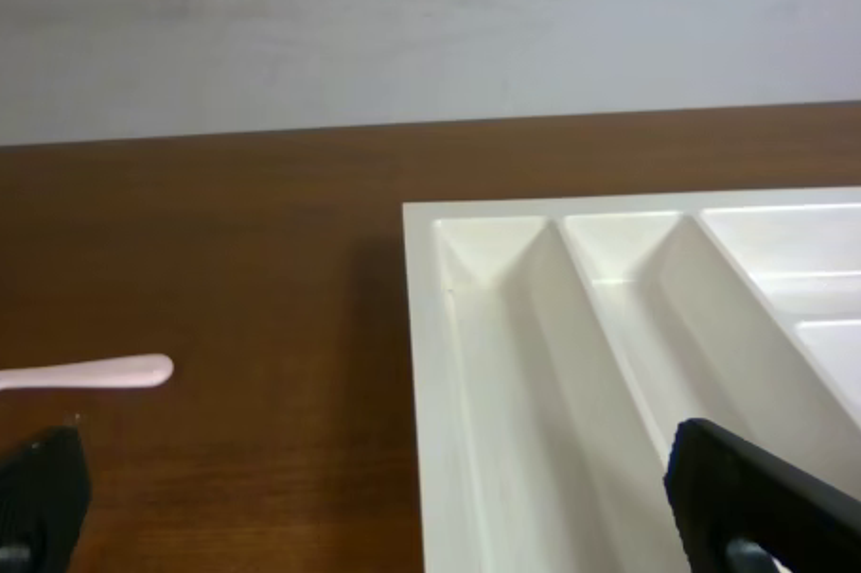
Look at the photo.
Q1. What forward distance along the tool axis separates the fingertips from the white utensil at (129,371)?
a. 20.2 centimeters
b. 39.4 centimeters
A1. a.

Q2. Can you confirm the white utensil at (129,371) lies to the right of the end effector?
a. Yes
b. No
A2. b.

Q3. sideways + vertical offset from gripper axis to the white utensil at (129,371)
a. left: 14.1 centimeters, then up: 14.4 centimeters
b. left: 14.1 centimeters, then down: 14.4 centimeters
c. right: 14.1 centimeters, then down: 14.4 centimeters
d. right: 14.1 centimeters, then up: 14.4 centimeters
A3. b.

